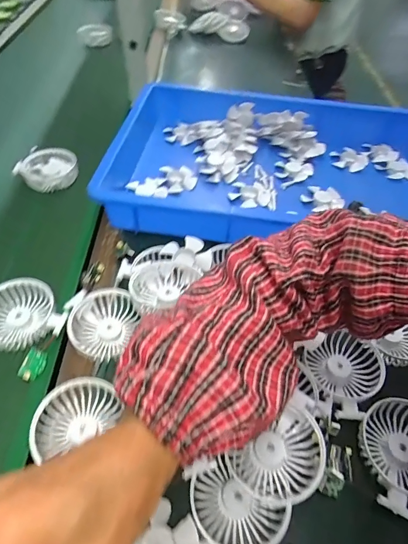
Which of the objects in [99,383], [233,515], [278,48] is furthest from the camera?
[278,48]

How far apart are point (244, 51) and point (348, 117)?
54.1 centimetres

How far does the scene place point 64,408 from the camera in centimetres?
37.6

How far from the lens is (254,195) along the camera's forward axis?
1.982ft

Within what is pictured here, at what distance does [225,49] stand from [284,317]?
104.9cm

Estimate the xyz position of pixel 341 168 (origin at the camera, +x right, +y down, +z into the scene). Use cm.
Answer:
(26.1, -19.6, 66.8)

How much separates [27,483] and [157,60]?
4.038ft

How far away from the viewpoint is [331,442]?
362 mm

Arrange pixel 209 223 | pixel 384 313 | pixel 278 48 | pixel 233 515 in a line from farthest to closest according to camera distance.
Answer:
pixel 278 48 → pixel 209 223 → pixel 233 515 → pixel 384 313

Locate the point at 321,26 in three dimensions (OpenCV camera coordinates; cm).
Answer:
(35.1, -73.3, 105.8)

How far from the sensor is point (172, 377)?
0.195 m

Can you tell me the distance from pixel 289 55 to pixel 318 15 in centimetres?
12.1

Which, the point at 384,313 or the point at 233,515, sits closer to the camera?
the point at 384,313

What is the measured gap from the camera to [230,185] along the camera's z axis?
0.622 meters

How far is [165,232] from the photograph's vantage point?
1.778 ft

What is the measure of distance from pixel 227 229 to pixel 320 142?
327 mm

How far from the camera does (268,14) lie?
108.4 cm

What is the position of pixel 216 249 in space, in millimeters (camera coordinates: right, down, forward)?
(19, -32, 510)

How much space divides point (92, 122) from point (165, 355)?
3.488 feet

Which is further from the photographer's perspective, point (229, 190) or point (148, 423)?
point (229, 190)

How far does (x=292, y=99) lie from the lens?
2.223ft

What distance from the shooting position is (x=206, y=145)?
0.691m

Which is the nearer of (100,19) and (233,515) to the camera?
(233,515)
